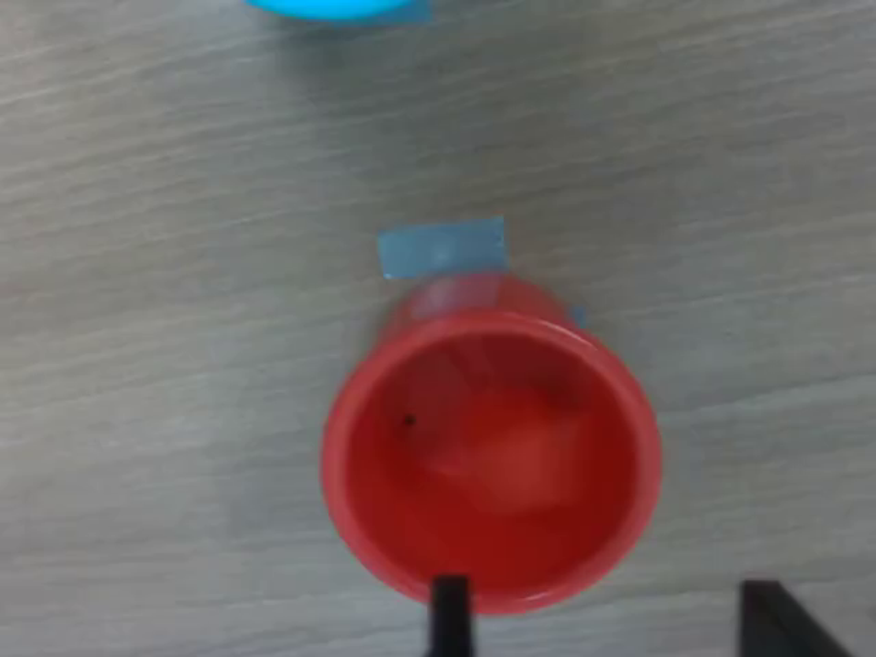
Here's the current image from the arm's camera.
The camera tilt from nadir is 19 degrees.
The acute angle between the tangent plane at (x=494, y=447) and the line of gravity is 56 degrees.
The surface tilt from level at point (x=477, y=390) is 10 degrees.
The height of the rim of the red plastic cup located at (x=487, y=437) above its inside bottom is 7.0 centimeters.
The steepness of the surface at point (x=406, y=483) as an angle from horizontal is 83 degrees.
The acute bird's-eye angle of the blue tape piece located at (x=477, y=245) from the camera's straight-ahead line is 80 degrees.
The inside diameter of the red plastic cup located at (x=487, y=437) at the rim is 8.4 centimeters.
